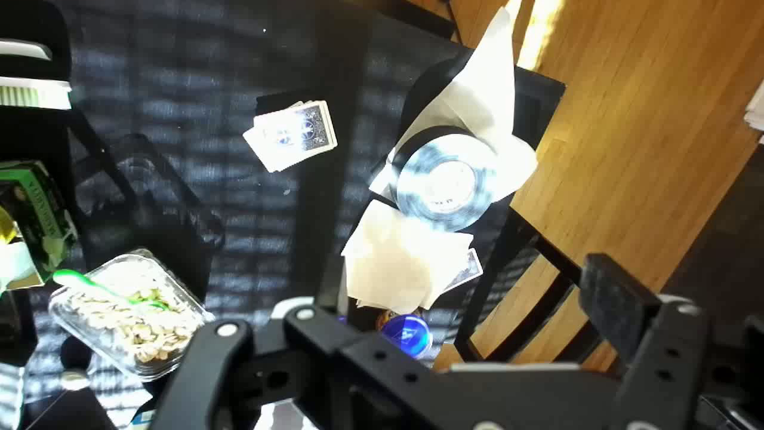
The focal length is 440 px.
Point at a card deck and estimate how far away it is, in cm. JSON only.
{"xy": [292, 134], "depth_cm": 58.5}
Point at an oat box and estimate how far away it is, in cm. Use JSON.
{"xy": [134, 313], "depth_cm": 60.4}
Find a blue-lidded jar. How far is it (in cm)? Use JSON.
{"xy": [407, 334], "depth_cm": 73.6}
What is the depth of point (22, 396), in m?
0.632
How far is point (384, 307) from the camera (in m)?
0.756
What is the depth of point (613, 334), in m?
0.139
